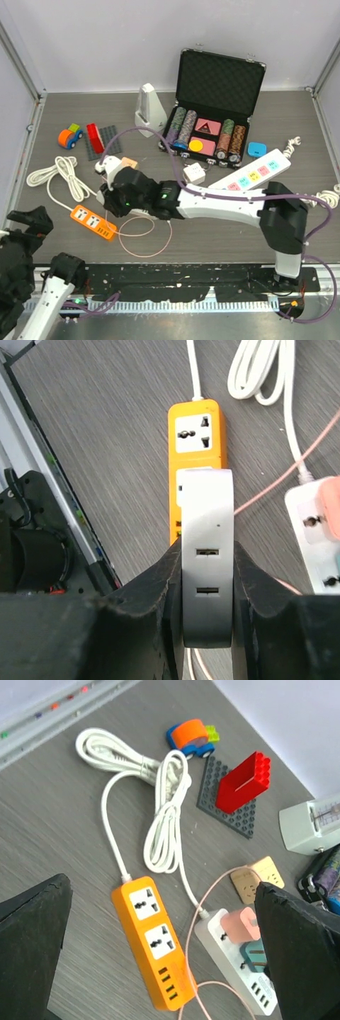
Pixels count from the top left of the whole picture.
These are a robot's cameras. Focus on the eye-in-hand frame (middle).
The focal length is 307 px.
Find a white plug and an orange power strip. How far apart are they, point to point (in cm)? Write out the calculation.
White plug: pixel (205, 503), depth ≈ 10.4 cm
Orange power strip: pixel (198, 433), depth ≈ 27.8 cm
Gap in the image plane ≈ 6.9 cm
Depth gap = 27.8 - 10.4 = 17.4 cm
Distance = √(gap in the image plane² + depth gap²) = √(6.9² + 17.4²) = 18.7 cm
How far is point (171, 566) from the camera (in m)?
0.10
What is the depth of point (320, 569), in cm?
24.1
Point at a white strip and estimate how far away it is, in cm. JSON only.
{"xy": [310, 525], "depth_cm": 24.6}
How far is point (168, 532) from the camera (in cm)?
30.6
